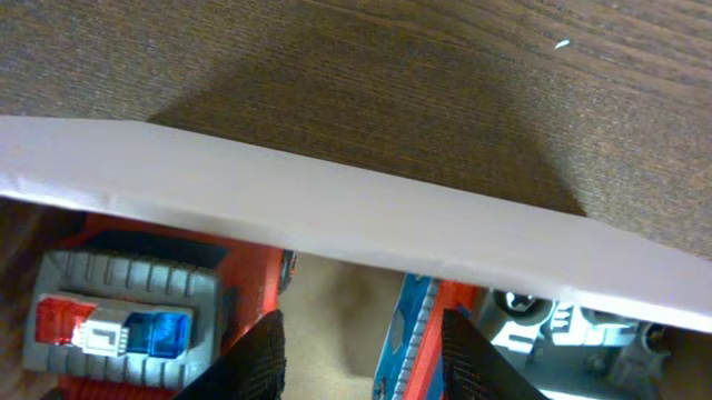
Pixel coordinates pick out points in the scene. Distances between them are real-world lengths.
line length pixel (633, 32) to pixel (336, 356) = 178 mm.
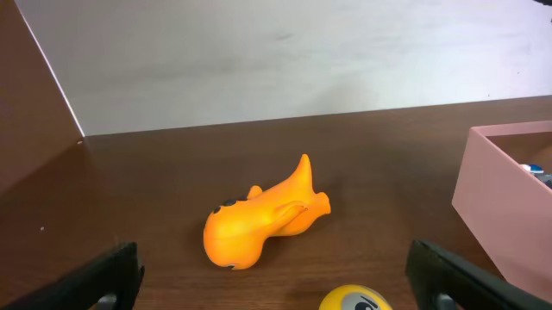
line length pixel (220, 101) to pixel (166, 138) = 141 mm.
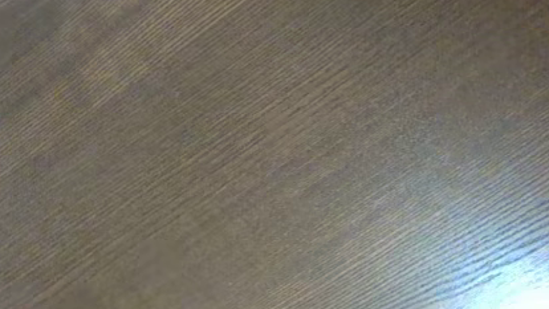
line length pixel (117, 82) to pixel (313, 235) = 189 mm.
